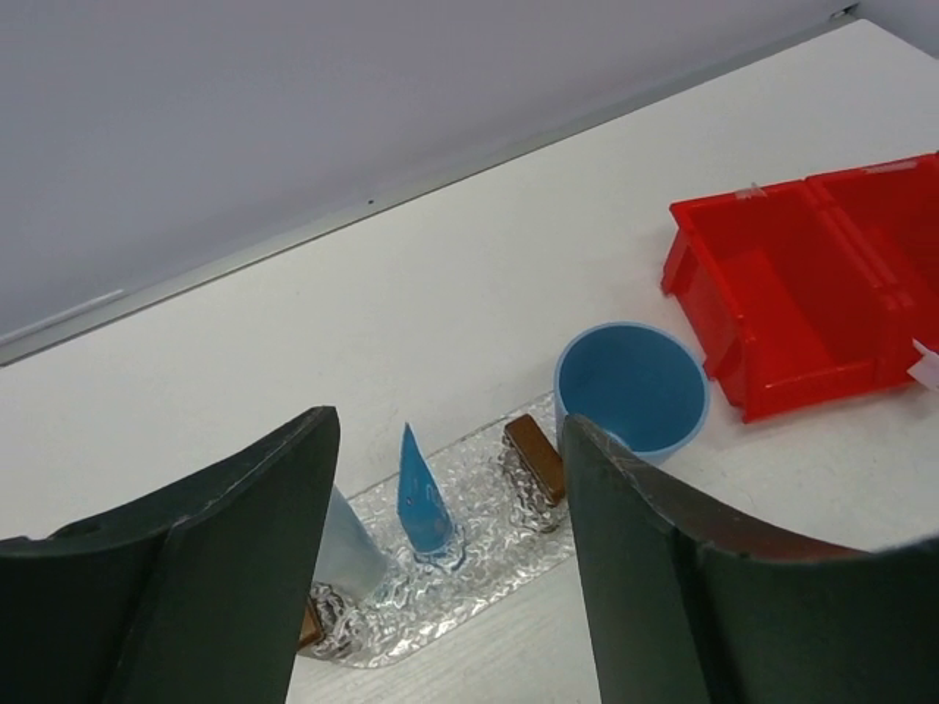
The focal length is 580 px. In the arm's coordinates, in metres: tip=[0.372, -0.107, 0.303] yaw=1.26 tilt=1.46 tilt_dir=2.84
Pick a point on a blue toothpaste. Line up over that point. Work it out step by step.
Blue toothpaste: pixel (423, 500)
Going straight down, the gripper lands at: (479, 616)
Error right in the image ≈ -0.026 m
Error up in the image ≈ 0.034 m
Image right, in the arm's axes = (cos(yaw), sin(yaw)) = (cos(1.26), sin(1.26)) = (0.306, 0.952)
Image up, in the arm's axes = (-sin(yaw), cos(yaw)) = (-0.952, 0.306)
Move = error right × image right + error up × image up = -0.026 × (0.306, 0.952) + 0.034 × (-0.952, 0.306) = (-0.040, -0.014) m
Goal = tip + move = (0.372, -0.107) + (-0.040, -0.014) = (0.332, -0.121) m
Distance to move = √((-0.040)² + (-0.014)²) = 0.042 m
Lined up before moving (within 0.02 m)? 0.042 ≥ 0.02, so no
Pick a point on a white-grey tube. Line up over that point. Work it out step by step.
White-grey tube: pixel (349, 544)
Going straight down, the gripper lands at: (479, 616)
Error right in the image ≈ -0.063 m
Error up in the image ≈ 0.013 m
Image right, in the arm's axes = (cos(yaw), sin(yaw)) = (cos(1.26), sin(1.26)) = (0.306, 0.952)
Image up, in the arm's axes = (-sin(yaw), cos(yaw)) = (-0.952, 0.306)
Move = error right × image right + error up × image up = -0.063 × (0.306, 0.952) + 0.013 × (-0.952, 0.306) = (-0.032, -0.056) m
Goal = tip + move = (0.372, -0.107) + (-0.032, -0.056) = (0.340, -0.163) m
Distance to move = √((-0.032)² + (-0.056)²) = 0.064 m
Lined up before moving (within 0.02 m)? 0.064 ≥ 0.02, so no
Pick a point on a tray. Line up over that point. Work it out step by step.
Tray: pixel (484, 486)
Going straight down, the gripper lands at: (479, 616)
Error right in the image ≈ 0.004 m
Error up in the image ≈ 0.090 m
Image right, in the arm's axes = (cos(yaw), sin(yaw)) = (cos(1.26), sin(1.26)) = (0.306, 0.952)
Image up, in the arm's axes = (-sin(yaw), cos(yaw)) = (-0.952, 0.306)
Move = error right × image right + error up × image up = 0.004 × (0.306, 0.952) + 0.090 × (-0.952, 0.306) = (-0.084, 0.031) m
Goal = tip + move = (0.372, -0.107) + (-0.084, 0.031) = (0.288, -0.076) m
Distance to move = √((-0.084)² + 0.031²) = 0.090 m
Lined up before moving (within 0.02 m)? 0.090 ≥ 0.02, so no
